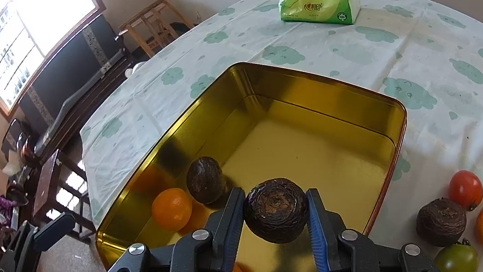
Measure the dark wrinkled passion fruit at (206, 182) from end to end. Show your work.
True size ≈ 3.9 cm
Edges: (195, 159), (215, 201)
Size in the image = sqrt((215 - 195)^2 + (201 - 159)^2) = 47 px
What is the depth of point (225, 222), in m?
0.087
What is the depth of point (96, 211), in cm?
21.2
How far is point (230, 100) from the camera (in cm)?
23.2
